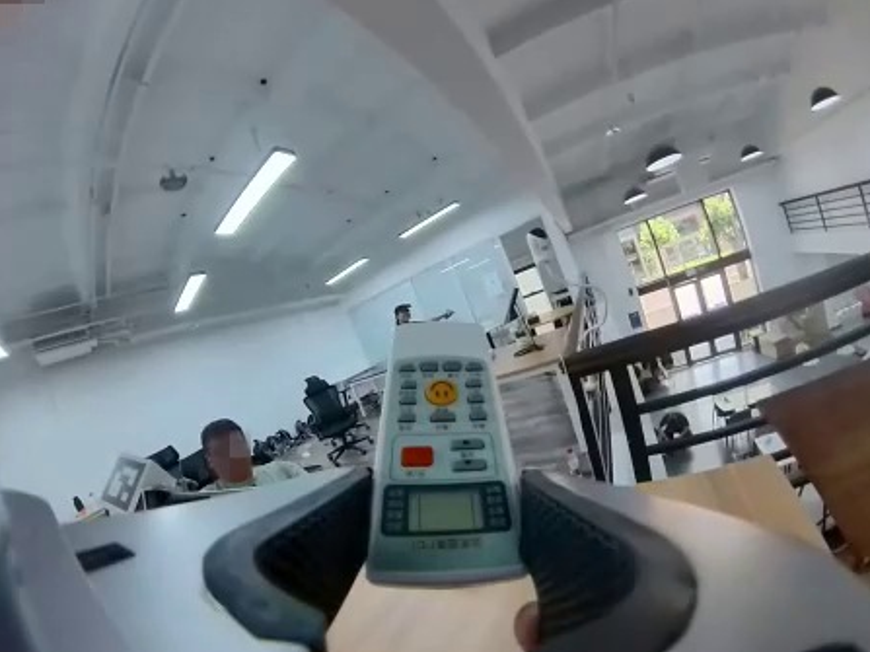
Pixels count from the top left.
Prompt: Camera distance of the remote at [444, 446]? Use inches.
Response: Depth: 3.6 in.

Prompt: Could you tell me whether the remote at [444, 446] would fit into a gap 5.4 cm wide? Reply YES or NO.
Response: YES

